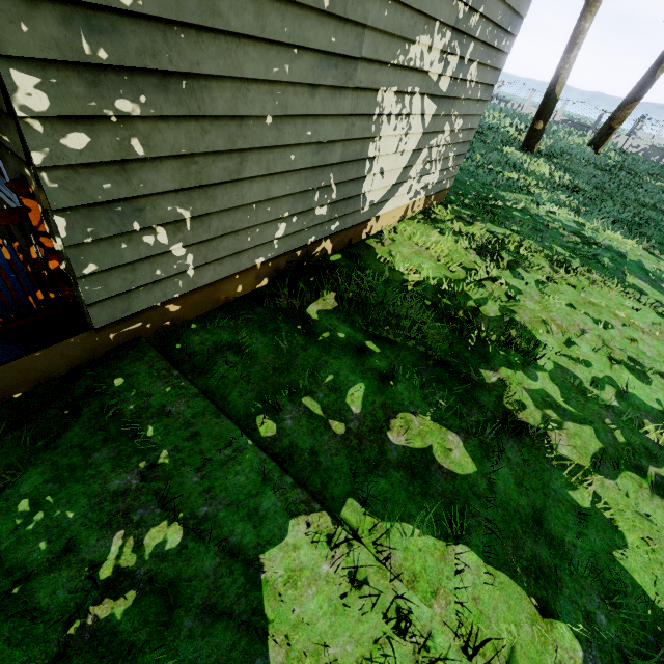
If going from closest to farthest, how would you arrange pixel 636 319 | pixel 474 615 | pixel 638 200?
pixel 474 615 < pixel 636 319 < pixel 638 200

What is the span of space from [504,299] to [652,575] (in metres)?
3.62

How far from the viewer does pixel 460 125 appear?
20.9 ft

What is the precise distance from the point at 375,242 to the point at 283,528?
4708mm

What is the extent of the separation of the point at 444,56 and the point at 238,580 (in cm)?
632

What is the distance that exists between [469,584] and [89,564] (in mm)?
2393

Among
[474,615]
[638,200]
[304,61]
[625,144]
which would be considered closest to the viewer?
[474,615]

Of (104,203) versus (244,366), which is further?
(244,366)

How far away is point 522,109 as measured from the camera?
33125 millimetres

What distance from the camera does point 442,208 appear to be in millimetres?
7871

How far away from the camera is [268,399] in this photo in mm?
2965

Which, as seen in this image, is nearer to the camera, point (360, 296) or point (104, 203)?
point (104, 203)

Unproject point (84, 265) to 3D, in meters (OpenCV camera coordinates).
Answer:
(-1.76, -0.48, 2.37)

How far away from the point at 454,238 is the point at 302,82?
15.1 ft

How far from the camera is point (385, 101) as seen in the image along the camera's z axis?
411 centimetres

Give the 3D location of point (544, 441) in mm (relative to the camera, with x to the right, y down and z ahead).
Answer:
(2118, 1093, 3314)

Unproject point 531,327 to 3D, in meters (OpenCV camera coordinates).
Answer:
(2.86, -0.07, 4.75)

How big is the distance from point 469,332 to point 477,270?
2.02 meters

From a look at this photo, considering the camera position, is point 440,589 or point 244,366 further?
point 244,366

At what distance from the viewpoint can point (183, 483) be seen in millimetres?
2322

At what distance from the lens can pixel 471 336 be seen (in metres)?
4.35

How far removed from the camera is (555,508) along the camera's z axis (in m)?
2.80

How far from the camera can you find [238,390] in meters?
3.01
